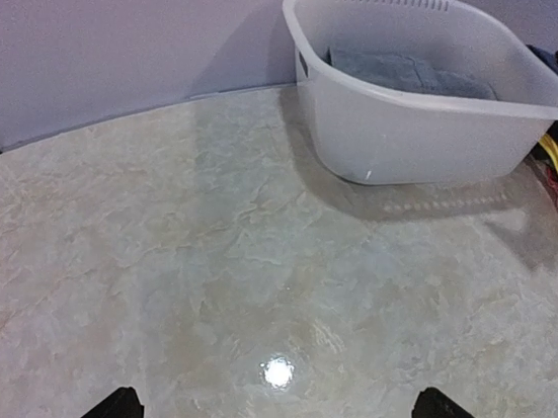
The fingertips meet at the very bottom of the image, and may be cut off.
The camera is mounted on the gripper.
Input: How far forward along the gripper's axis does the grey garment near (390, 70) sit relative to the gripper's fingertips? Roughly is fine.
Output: About 0.39 metres.
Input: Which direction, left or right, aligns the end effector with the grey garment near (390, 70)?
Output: Right.
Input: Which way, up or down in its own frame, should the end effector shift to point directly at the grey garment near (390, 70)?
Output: Up.
